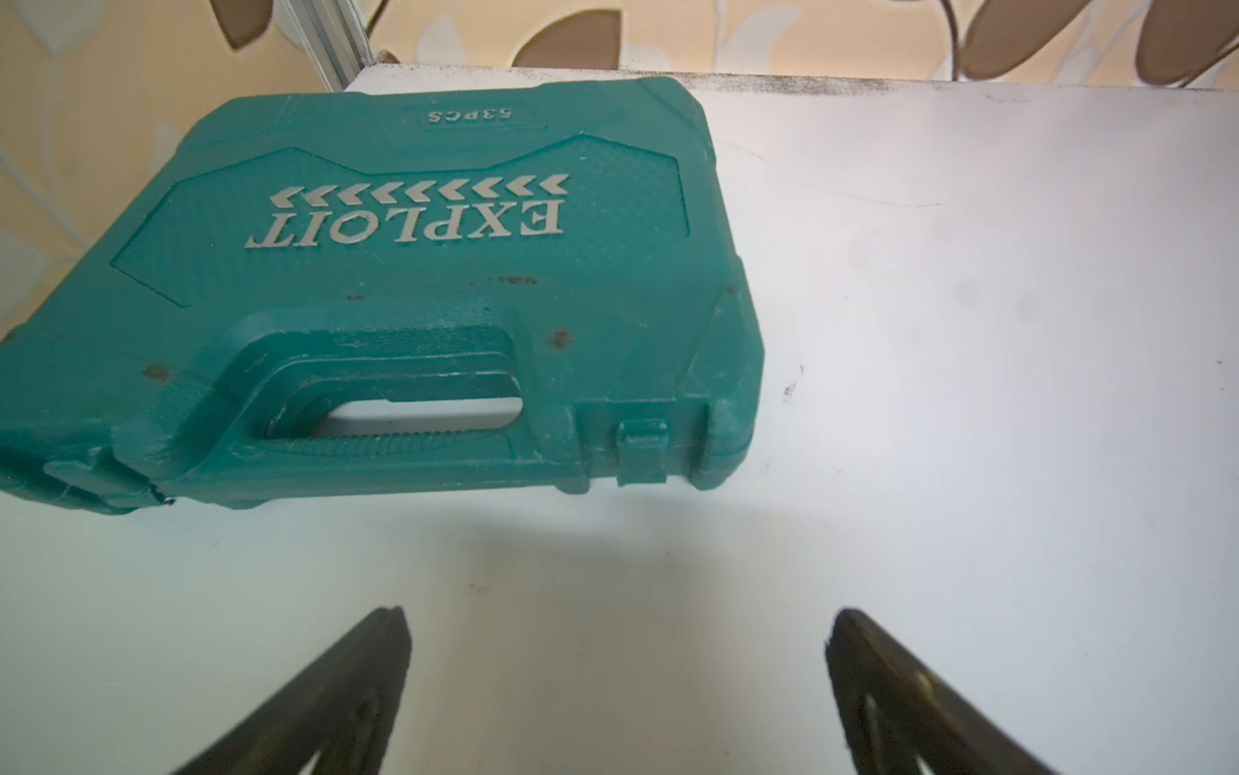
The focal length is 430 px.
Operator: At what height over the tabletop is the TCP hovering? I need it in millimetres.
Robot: 46 millimetres.
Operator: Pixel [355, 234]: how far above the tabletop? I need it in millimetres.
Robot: 55 millimetres.
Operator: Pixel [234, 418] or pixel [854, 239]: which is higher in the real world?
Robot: Pixel [234, 418].
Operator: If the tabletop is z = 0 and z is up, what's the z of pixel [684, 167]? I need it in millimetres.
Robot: 55 millimetres.
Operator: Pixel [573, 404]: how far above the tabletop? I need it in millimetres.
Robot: 52 millimetres.
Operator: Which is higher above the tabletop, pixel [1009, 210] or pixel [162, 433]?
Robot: Pixel [162, 433].
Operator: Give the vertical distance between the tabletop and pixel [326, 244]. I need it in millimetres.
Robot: 55 millimetres.
